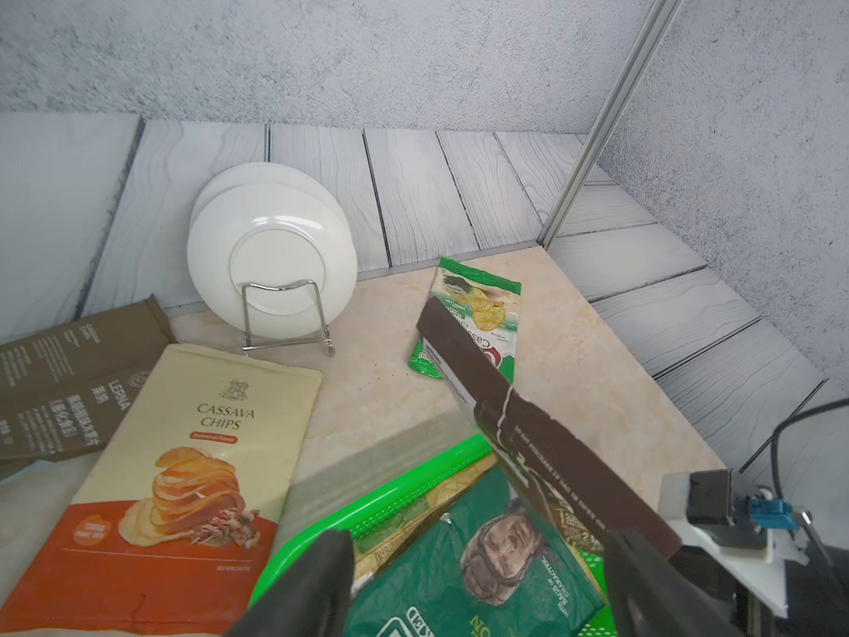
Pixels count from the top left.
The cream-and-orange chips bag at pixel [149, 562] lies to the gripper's left.
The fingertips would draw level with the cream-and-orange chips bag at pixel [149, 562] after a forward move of 150 millimeters.
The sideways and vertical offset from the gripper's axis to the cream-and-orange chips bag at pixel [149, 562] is 305 millimeters left and 246 millimeters down.
